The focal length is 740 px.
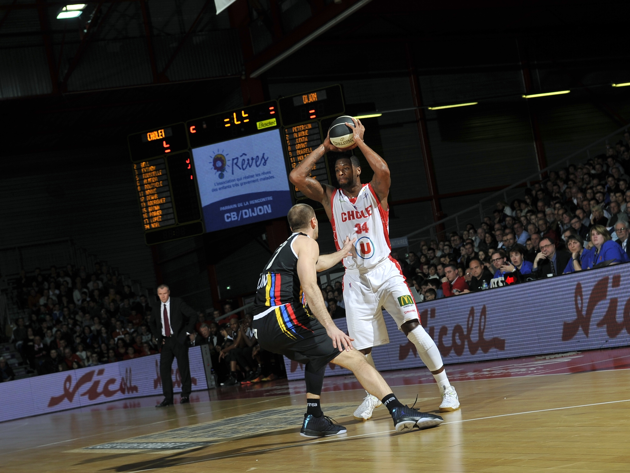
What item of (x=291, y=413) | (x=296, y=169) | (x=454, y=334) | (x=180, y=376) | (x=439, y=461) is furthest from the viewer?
(x=180, y=376)

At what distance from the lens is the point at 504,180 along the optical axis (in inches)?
906

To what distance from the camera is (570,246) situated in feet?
34.5

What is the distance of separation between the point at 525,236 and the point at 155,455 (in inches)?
385

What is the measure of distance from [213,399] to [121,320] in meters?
10.5

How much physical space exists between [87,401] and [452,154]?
12.8 meters

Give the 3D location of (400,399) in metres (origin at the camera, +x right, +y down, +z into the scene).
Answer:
(0.88, 1.68, 7.59)

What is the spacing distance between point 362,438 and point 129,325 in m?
18.7

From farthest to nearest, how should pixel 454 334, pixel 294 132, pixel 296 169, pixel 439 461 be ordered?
pixel 294 132, pixel 454 334, pixel 296 169, pixel 439 461

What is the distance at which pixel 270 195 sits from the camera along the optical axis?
17.8 metres

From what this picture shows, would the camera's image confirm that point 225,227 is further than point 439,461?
Yes

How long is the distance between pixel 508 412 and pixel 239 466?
2057mm

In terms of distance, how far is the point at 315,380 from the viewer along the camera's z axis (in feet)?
19.4

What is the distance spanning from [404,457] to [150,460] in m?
2.73

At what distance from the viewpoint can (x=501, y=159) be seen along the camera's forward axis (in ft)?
76.1

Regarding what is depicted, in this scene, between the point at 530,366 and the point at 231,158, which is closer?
the point at 530,366

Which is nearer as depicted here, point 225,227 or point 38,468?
point 38,468

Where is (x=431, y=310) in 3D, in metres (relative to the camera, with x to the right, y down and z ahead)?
(1.77, 1.12, 11.22)

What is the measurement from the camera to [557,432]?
4448 mm

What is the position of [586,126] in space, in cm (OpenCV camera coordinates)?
(875, -355, 2375)

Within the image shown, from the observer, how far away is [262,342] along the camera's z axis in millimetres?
5935

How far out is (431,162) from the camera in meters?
22.5

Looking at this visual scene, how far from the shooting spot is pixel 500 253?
38.5ft
